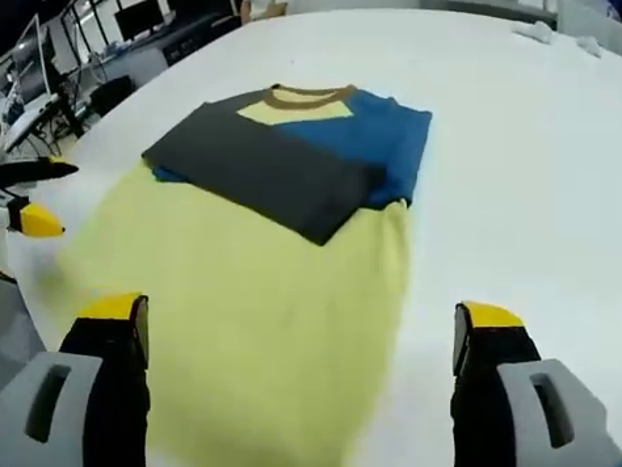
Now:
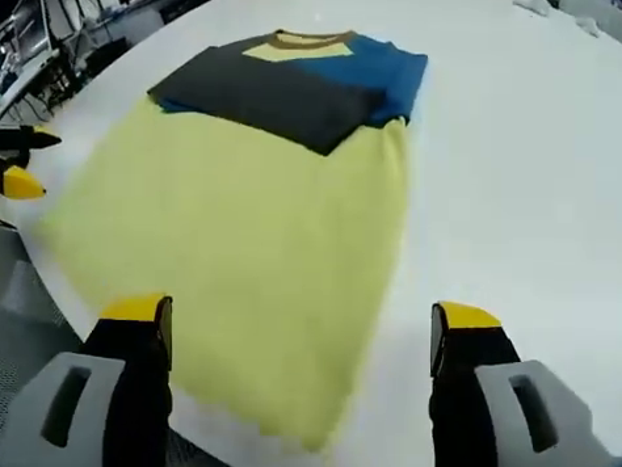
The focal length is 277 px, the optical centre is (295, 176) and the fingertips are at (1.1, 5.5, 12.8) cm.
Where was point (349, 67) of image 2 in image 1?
[348, 134]
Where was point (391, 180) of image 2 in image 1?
[391, 271]
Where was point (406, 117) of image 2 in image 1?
[407, 199]
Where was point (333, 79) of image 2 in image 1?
[331, 150]
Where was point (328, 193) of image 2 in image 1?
[325, 290]
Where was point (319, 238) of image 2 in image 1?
[315, 339]
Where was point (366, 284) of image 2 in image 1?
[361, 386]
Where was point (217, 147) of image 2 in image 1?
[210, 230]
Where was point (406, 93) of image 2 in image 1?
[407, 168]
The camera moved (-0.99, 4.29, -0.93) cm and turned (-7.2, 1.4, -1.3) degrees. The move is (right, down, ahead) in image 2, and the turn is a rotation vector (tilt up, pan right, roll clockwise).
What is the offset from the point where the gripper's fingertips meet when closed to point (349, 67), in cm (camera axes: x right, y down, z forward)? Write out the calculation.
Same point in image 1: (348, 134)
Lens distortion: too large to triangulate
Depth ~ 29.8 cm
Right of the camera ~ 6.2 cm
Down from the camera ~ -12.6 cm
From the fingertips = (right, down, depth) - fingertips = (6.2, -12.6, 29.8) - (1.1, 5.5, 12.8) = (5.1, -18.1, 17.0) cm
Would closing now pinch that exact spot? no
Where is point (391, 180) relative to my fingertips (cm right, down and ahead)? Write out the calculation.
Same point in image 1: (391, 271)
Lens distortion: too large to triangulate
Depth ~ 19.0 cm
Right of the camera ~ 6.8 cm
Down from the camera ~ 0.3 cm
From the fingertips = (right, down, depth) - fingertips = (6.8, 0.3, 19.0) - (1.1, 5.5, 12.8) = (5.7, -5.2, 6.2) cm
Would closing now pinch that exact spot? no
